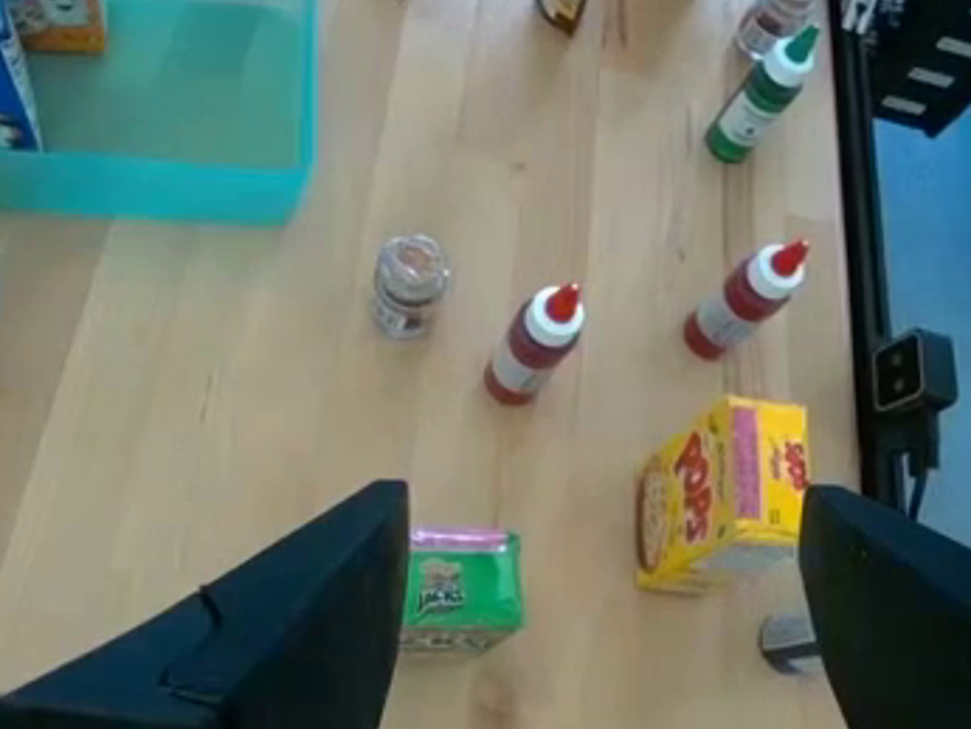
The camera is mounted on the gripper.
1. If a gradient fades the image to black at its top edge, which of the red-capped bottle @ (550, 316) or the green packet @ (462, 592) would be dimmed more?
the red-capped bottle
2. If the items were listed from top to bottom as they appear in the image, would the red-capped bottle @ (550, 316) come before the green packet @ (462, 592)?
yes
